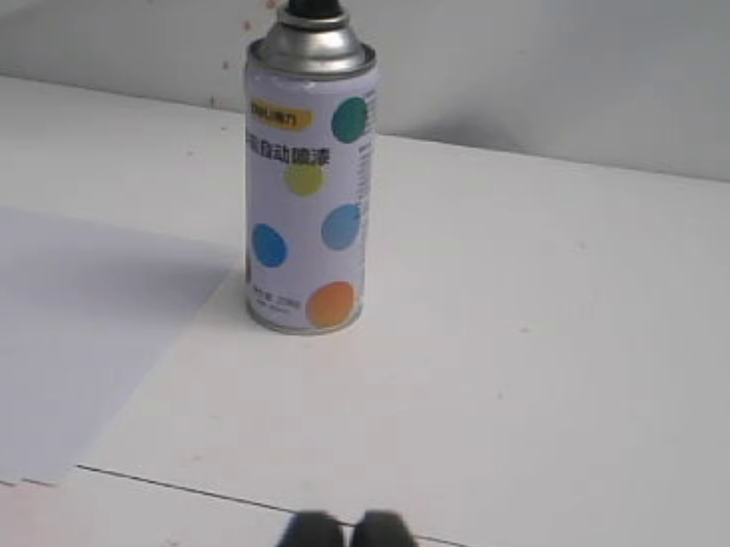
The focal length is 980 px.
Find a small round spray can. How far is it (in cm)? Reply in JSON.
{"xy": [308, 70], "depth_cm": 41.7}
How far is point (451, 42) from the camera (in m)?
0.679
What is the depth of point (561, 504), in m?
0.396
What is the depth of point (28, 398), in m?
0.437
